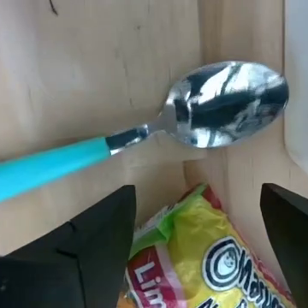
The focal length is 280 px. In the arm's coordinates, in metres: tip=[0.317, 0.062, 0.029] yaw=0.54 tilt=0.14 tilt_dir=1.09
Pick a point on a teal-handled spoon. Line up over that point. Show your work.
Teal-handled spoon: pixel (9, 180)
Going straight down, the gripper lands at: (189, 166)
Gap right in the image ≈ -0.081 m
Gap up in the image ≈ 0.002 m
Image right, in the arm's axes = (cos(yaw), sin(yaw)) = (cos(0.54), sin(0.54)) = (0.858, 0.514)
Image up, in the arm's axes = (-sin(yaw), cos(yaw)) = (-0.514, 0.858)
Move = gap right × image right + gap up × image up = -0.081 × (0.858, 0.514) + 0.002 × (-0.514, 0.858) = (-0.071, -0.040) m
New position = tip + move = (0.317, 0.062) + (-0.071, -0.040) = (0.246, 0.022) m
Distance to move = √((-0.071)² + (-0.040)²) = 0.081 m
Lined up already (within 0.02 m)? 0.081 ≥ 0.02, so no
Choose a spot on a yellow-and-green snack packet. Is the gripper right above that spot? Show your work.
Yellow-and-green snack packet: pixel (192, 257)
Going straight down, the gripper lands at: (189, 166)
Gap right in the image ≈ -0.004 m
Gap up in the image ≈ -0.023 m
Image right, in the arm's axes = (cos(yaw), sin(yaw)) = (cos(0.54), sin(0.54)) = (0.858, 0.514)
Image up, in the arm's axes = (-sin(yaw), cos(yaw)) = (-0.514, 0.858)
Move = gap right × image right + gap up × image up = -0.004 × (0.858, 0.514) + (-0.023) × (-0.514, 0.858) = (0.008, -0.022) m
New position = tip + move = (0.317, 0.062) + (0.008, -0.022) = (0.325, 0.040) m
Distance to move = √(0.008² + (-0.022)²) = 0.023 m
Lined up (within 0.02 m)? 0.023 ≥ 0.02, so no
